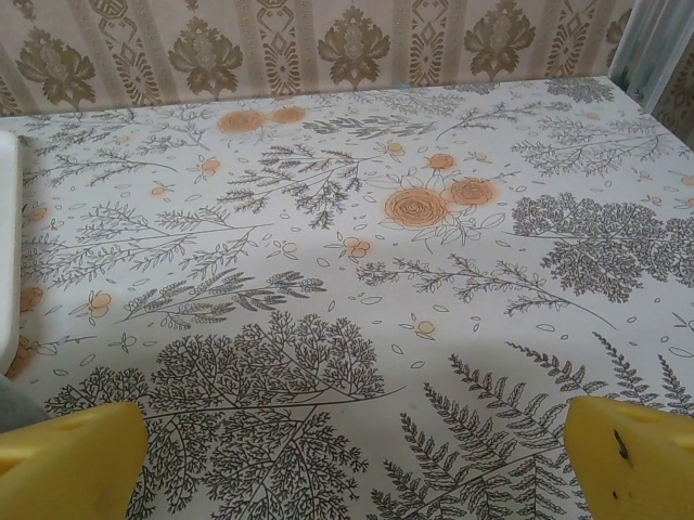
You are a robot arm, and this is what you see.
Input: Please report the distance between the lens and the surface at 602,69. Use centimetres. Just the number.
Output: 43.7
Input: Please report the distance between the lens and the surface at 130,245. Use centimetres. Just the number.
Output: 26.0
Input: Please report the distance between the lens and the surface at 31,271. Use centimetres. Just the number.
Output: 24.8
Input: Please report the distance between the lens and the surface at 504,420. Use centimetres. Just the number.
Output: 17.7
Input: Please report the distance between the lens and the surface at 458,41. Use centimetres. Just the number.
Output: 40.8
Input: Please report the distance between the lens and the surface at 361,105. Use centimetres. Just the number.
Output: 37.3
